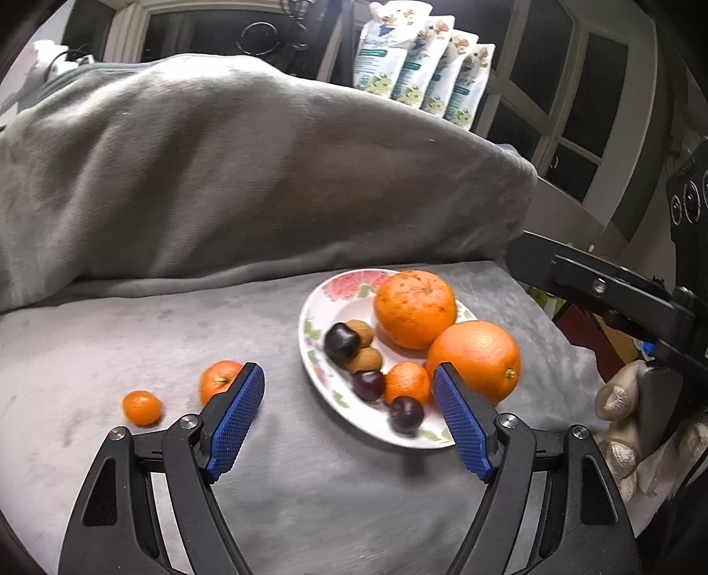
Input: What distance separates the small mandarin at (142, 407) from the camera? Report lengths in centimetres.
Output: 12.5 centimetres.
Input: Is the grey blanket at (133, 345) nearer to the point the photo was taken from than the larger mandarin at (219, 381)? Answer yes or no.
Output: No.
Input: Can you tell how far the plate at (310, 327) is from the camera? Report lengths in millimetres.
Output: 202 millimetres.
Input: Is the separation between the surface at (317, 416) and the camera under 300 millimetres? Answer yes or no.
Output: Yes.
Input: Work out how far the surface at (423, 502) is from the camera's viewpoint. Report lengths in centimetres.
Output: 13.8 centimetres.
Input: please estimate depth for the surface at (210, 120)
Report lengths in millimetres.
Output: 157 millimetres.
